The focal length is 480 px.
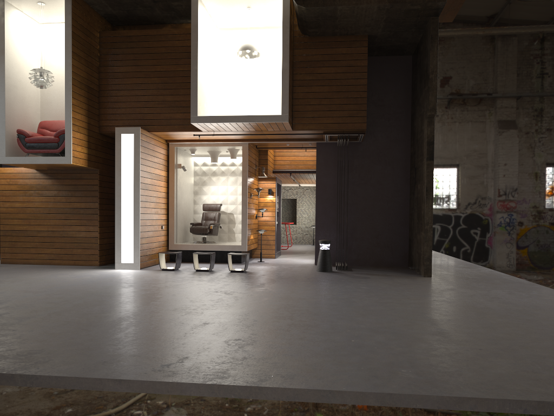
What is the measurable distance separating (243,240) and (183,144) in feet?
9.30

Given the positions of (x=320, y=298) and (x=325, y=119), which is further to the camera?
(x=325, y=119)

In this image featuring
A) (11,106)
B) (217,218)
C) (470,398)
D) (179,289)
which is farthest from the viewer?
(217,218)

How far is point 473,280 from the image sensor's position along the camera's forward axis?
30.3ft

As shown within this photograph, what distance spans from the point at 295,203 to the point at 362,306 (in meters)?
16.1

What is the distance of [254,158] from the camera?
12.9 m

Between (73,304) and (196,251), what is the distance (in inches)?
238

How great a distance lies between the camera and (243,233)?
11.9 m

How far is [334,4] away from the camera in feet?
29.1

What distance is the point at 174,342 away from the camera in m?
4.42

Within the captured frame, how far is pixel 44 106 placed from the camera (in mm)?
11126

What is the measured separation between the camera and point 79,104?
1009 cm

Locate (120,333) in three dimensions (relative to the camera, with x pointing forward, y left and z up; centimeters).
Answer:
(475, 155, -100)

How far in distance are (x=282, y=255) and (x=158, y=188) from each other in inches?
192

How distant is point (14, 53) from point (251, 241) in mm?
6826

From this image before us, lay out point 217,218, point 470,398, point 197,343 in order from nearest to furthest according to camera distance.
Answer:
point 470,398
point 197,343
point 217,218

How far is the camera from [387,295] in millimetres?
7283

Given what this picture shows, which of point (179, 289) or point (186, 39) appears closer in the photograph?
point (179, 289)

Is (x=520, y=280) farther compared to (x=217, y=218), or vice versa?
(x=217, y=218)

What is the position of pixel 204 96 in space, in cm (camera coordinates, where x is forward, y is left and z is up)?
(1021, 155, 288)

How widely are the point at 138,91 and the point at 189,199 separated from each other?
3.44m

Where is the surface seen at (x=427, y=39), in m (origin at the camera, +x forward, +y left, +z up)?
(9.64, -3.02, 3.86)

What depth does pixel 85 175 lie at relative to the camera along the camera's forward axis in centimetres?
1102
